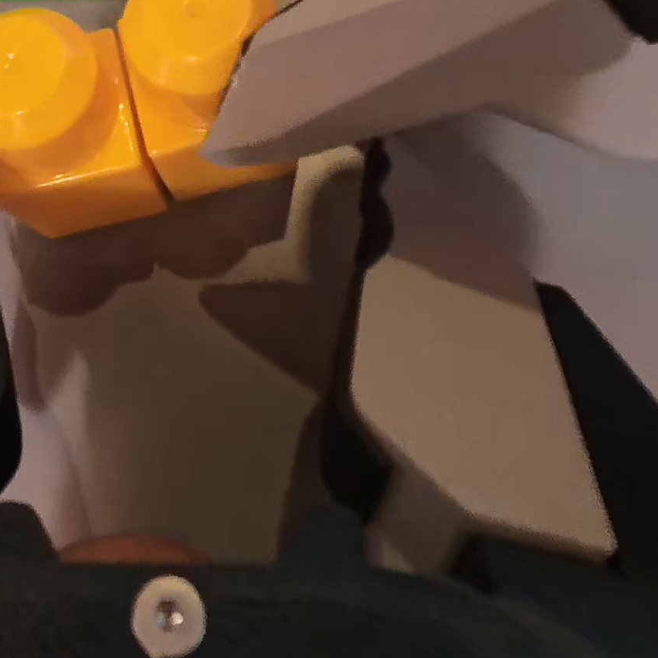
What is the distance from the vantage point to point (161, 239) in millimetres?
147

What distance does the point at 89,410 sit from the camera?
0.471ft

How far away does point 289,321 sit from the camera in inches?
5.88

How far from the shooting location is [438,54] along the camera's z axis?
6.9 centimetres

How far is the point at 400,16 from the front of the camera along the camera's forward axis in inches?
2.70

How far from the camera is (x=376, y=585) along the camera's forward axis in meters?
0.060

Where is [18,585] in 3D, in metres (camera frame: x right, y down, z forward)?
(-0.026, 0.021, 0.053)

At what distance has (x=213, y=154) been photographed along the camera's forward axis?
10.2 centimetres

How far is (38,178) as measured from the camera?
10.4cm

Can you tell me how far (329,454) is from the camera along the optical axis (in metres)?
0.085
